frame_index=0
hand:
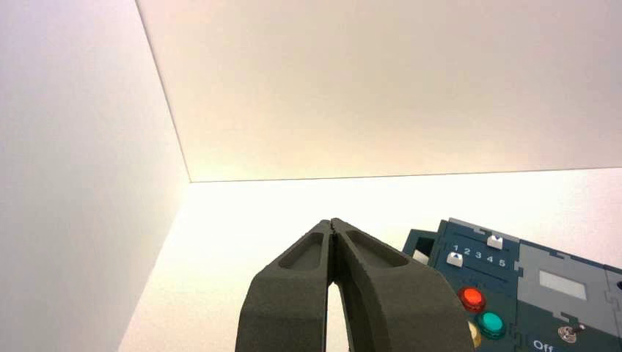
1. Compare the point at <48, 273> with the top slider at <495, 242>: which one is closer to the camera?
the point at <48, 273>
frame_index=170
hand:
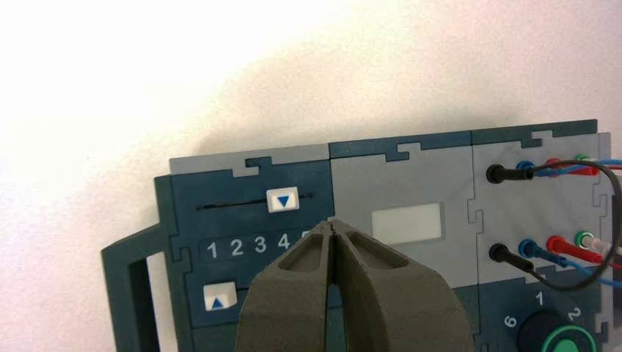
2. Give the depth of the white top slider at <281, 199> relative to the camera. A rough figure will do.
8 in
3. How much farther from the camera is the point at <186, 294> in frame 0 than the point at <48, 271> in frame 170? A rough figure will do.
9 in
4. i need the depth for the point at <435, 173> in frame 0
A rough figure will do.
28 in
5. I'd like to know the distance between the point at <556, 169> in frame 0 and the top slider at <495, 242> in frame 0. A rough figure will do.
16 in
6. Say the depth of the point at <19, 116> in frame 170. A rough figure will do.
10 in
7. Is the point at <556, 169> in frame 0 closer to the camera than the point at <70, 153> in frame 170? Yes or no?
no
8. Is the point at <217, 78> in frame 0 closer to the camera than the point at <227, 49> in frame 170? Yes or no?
no
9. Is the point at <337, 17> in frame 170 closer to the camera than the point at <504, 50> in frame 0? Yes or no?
yes
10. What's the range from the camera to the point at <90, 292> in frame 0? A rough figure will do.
16 in
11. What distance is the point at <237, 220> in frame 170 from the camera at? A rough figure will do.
8 in
